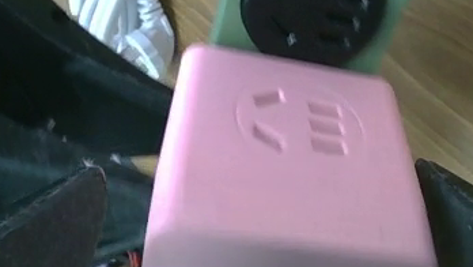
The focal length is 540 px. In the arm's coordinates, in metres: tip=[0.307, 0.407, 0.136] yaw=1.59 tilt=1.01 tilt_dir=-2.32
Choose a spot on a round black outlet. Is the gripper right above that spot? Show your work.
Round black outlet: pixel (314, 0)
Spot straight below the gripper: (462, 109)
Error right in the image ≈ 0.013 m, after correcting for the viewing angle (in raw pixels, the point is left of the landing spot)
Error up in the image ≈ 0.047 m
Image right, in the arm's axes = (cos(yaw), sin(yaw)) = (cos(1.59), sin(1.59)) = (-0.019, 1.000)
Image up, in the arm's axes = (-sin(yaw), cos(yaw)) = (-1.000, -0.019)
Move = error right × image right + error up × image up = 0.013 × (-0.019, 1.000) + 0.047 × (-1.000, -0.019) = (-0.047, 0.012) m
New position = tip + move = (0.307, 0.407) + (-0.047, 0.012) = (0.260, 0.419) m
Length of the move = √((-0.047)² + 0.012²) = 0.049 m
Lined up (within 0.02 m)? 0.049 ≥ 0.02, so no
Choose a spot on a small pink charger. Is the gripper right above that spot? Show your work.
Small pink charger: pixel (290, 258)
Spot straight below the gripper: (462, 109)
Error right in the image ≈ 0.041 m, after correcting for the viewing angle (in raw pixels, the point is left of the landing spot)
Error up in the image ≈ 0.000 m
Image right, in the arm's axes = (cos(yaw), sin(yaw)) = (cos(1.59), sin(1.59)) = (-0.019, 1.000)
Image up, in the arm's axes = (-sin(yaw), cos(yaw)) = (-1.000, -0.019)
Move = error right × image right + error up × image up = 0.041 × (-0.019, 1.000) + 0.000 × (-1.000, -0.019) = (-0.001, 0.041) m
New position = tip + move = (0.307, 0.407) + (-0.001, 0.041) = (0.306, 0.448) m
Length of the move = √((-0.001)² + 0.041²) = 0.041 m
Lined up (within 0.02 m)? 0.041 ≥ 0.02, so no
